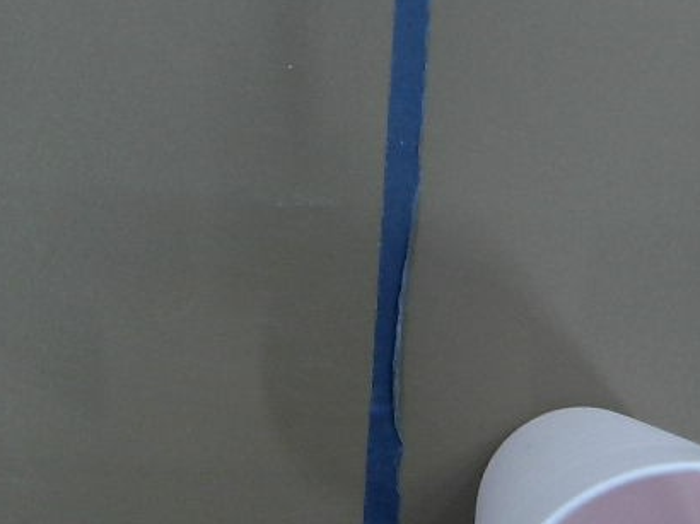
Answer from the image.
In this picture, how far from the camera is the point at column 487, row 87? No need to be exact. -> 21 cm
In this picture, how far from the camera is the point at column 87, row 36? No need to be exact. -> 22 cm
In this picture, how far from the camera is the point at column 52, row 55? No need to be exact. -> 22 cm
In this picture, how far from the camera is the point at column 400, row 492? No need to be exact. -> 22 cm
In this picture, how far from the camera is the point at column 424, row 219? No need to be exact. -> 22 cm
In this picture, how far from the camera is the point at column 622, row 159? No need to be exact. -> 21 cm
